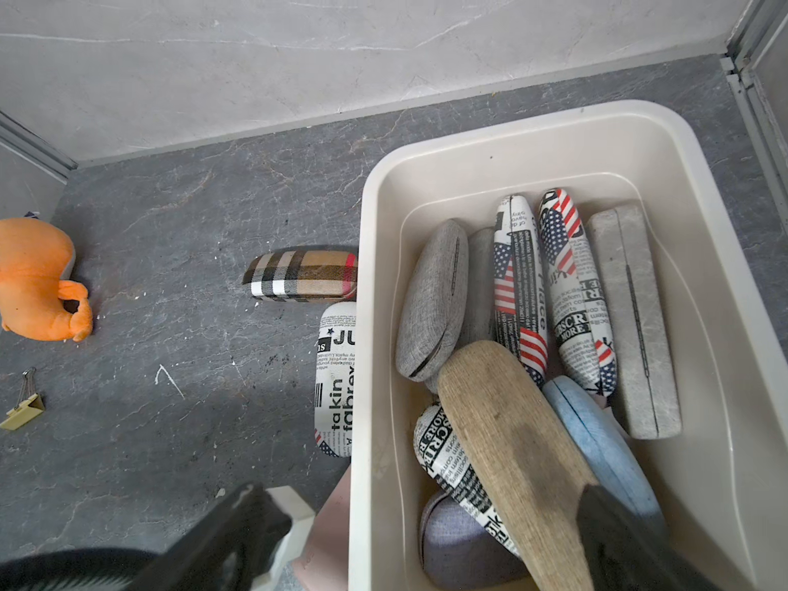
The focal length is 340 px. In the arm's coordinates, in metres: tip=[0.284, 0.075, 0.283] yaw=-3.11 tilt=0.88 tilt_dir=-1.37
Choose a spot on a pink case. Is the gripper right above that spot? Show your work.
Pink case: at (320, 567)
Spot straight below the gripper: (470, 477)
Offset right in the image ≈ -0.152 m
Offset up in the image ≈ -0.077 m
Image right, in the arm's axes = (cos(yaw), sin(yaw)) = (cos(-3.11), sin(-3.11)) = (-1.000, -0.032)
Image up, in the arm's axes = (-sin(yaw), cos(yaw)) = (0.032, -1.000)
Move = offset right * image right + offset up * image up = -0.152 * (-1.000, -0.032) + (-0.077) * (0.032, -1.000) = (0.150, 0.082) m
Goal = tip + move = (0.284, 0.075) + (0.150, 0.082) = (0.434, 0.157) m
Distance to move = sqrt(0.150^2 + 0.082^2) = 0.171 m
Lined up (within 0.02 m)? 0.171 >= 0.02, so no
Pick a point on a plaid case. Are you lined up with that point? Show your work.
Plaid case: at (297, 273)
Spot straight below the gripper: (470, 477)
Offset right in the image ≈ -0.212 m
Offset up in the image ≈ 0.206 m
Image right, in the arm's axes = (cos(yaw), sin(yaw)) = (cos(-3.11), sin(-3.11)) = (-1.000, -0.032)
Image up, in the arm's axes = (-sin(yaw), cos(yaw)) = (0.032, -1.000)
Move = offset right * image right + offset up * image up = -0.212 * (-1.000, -0.032) + 0.206 * (0.032, -1.000) = (0.219, -0.199) m
Goal = tip + move = (0.284, 0.075) + (0.219, -0.199) = (0.503, -0.124) m
Distance to move = sqrt(0.219^2 + (-0.199)^2) = 0.296 m
Lined up (within 0.02 m)? 0.296 >= 0.02, so no
